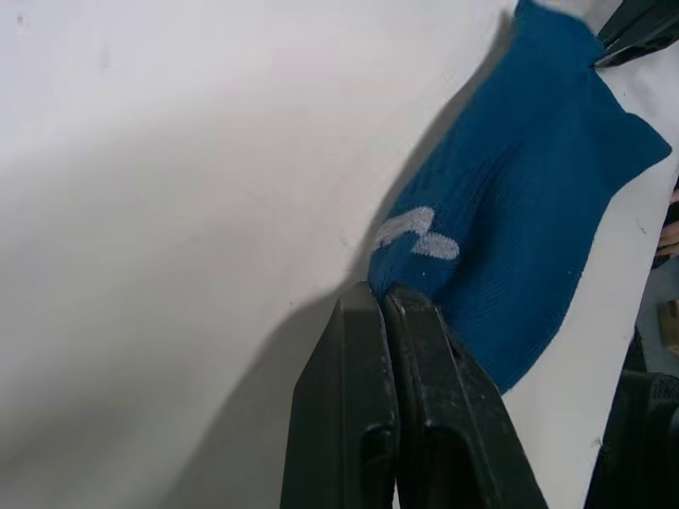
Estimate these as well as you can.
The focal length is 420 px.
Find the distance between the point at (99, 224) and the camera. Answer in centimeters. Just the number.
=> 8.6
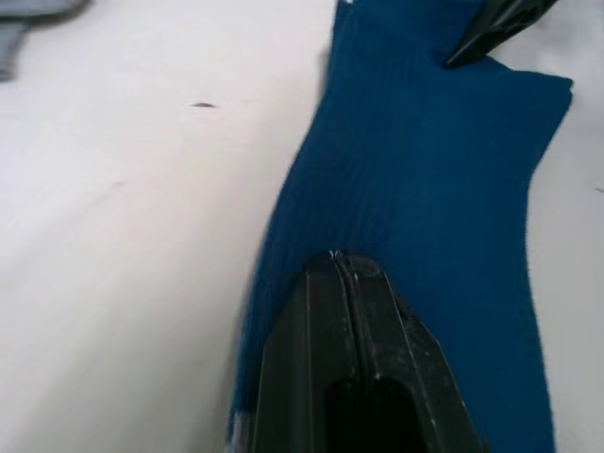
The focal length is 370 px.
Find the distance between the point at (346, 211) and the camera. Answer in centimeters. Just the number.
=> 10.4
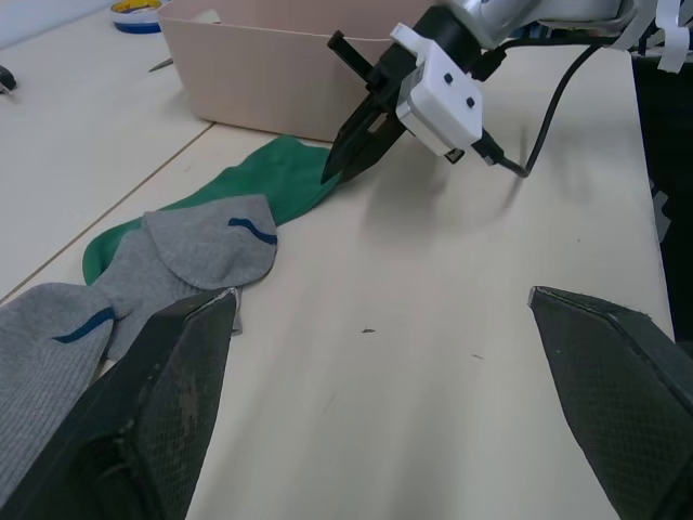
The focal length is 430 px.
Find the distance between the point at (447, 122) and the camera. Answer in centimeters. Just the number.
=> 22.8
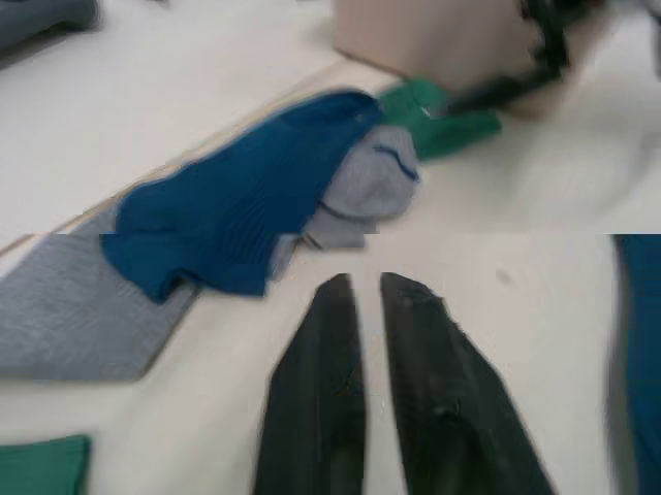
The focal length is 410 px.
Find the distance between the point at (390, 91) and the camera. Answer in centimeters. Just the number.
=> 32.7
